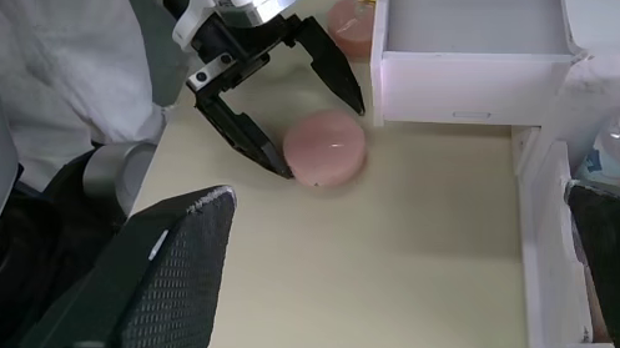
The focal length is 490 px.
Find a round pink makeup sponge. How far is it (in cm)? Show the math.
Pixel: (326, 144)
Endpoints: (290, 169), (362, 130)
Size in pixels = sqrt((362 - 290)**2 + (169 - 130)**2) = 82 px
Actual size ~ 5.4 cm
Distance = focal length * actual size / size in pixels = 490 * 5.4 / 82 = 32.3 cm
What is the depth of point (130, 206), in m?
0.423
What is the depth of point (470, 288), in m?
0.277
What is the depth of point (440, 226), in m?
0.299
